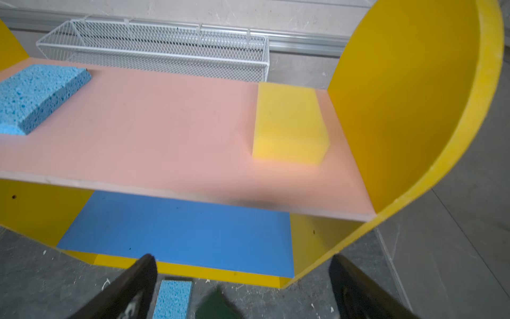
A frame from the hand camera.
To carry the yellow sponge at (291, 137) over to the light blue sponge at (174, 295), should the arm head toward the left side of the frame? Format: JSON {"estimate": "yes"}
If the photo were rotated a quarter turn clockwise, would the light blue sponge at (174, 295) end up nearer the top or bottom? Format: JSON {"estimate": "top"}
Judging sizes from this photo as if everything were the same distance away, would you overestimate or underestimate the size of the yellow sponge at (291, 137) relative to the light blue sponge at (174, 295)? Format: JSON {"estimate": "overestimate"}
